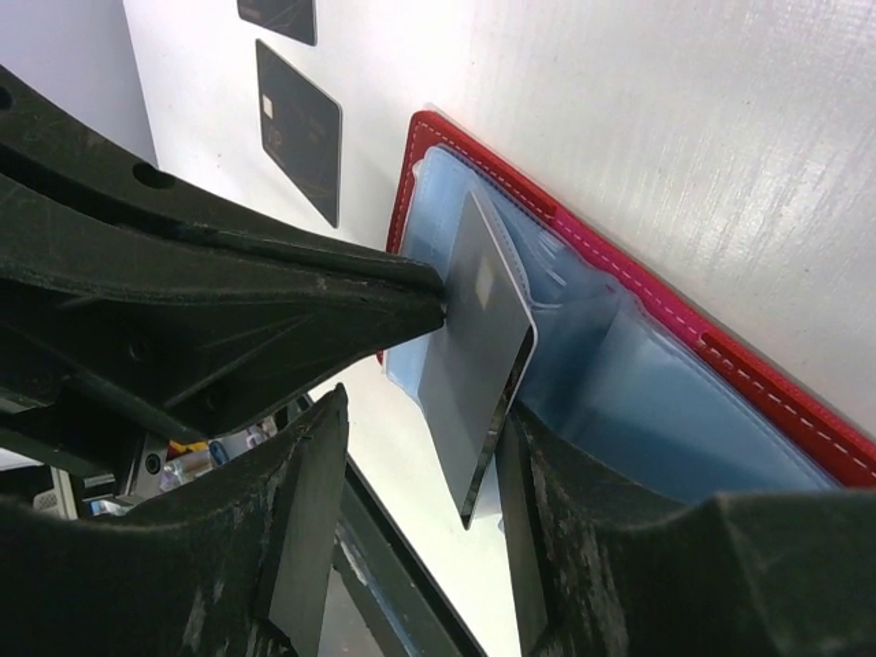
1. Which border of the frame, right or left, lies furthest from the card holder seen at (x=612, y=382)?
left
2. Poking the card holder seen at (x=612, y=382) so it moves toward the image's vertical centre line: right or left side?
right
